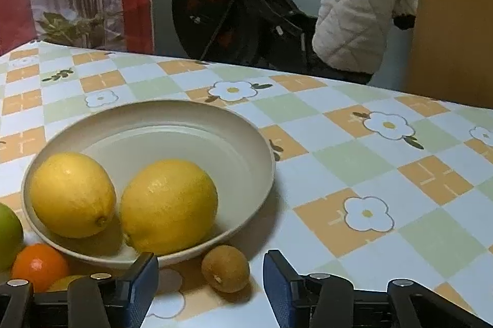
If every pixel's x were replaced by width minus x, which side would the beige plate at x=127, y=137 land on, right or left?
right
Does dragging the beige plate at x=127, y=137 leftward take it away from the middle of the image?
yes
